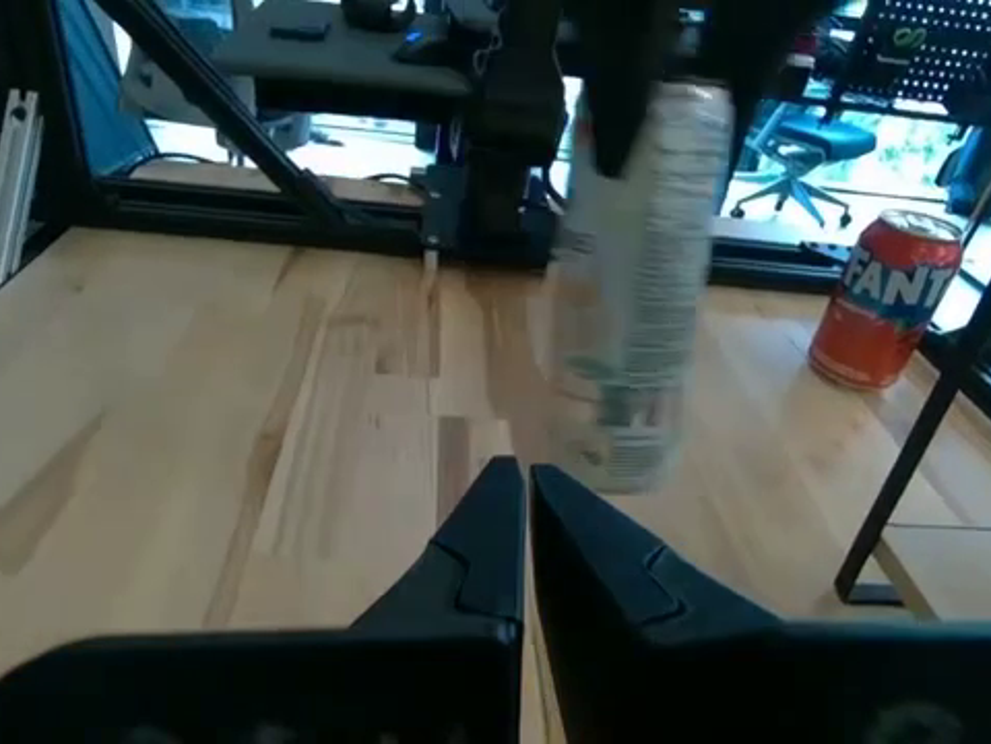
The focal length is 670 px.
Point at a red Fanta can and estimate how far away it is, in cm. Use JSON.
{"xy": [903, 267], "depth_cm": 44.4}
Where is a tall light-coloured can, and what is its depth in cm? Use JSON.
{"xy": [636, 226], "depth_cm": 23.4}
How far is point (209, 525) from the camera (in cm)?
32.7
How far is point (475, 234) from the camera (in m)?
0.596
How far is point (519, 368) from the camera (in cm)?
47.2
